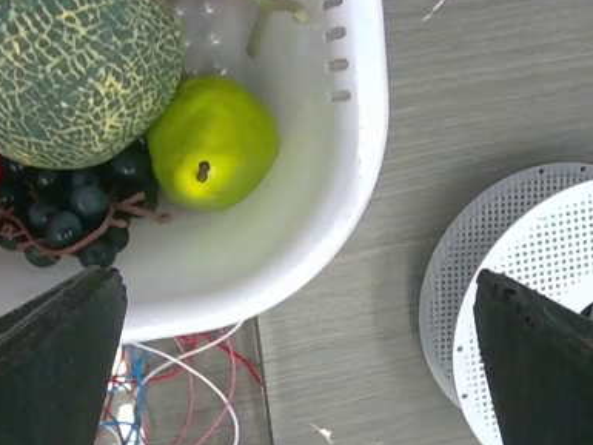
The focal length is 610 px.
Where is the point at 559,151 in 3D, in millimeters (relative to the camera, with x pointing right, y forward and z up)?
(176, 399, 47)

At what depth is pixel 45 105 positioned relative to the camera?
0.247m

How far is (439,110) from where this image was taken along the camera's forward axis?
383mm

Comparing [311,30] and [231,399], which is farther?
[231,399]

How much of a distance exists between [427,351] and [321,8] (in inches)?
10.25

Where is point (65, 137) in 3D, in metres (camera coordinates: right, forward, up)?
(-0.099, 0.261, 0.036)

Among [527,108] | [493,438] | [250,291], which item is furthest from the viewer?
[527,108]

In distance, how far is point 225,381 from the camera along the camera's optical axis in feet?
1.328

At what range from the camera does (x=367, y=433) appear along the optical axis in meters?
0.426

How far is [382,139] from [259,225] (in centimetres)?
7.9

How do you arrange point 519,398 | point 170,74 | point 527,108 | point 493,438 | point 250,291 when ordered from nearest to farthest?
point 519,398 → point 250,291 → point 170,74 → point 493,438 → point 527,108

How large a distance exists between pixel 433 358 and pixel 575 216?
0.137 metres

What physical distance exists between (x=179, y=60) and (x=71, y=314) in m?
0.197

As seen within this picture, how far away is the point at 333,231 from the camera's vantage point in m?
0.237

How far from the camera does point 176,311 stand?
0.245 m

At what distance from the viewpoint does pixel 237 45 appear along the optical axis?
35.5 centimetres

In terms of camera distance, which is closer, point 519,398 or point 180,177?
point 519,398

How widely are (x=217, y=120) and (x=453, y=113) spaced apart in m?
0.167

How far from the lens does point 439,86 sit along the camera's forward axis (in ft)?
1.248

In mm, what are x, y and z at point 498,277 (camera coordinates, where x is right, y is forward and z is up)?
(46, 137, -13)

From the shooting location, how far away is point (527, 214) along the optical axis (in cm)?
33.3

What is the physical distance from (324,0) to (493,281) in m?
0.140

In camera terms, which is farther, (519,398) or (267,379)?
(267,379)
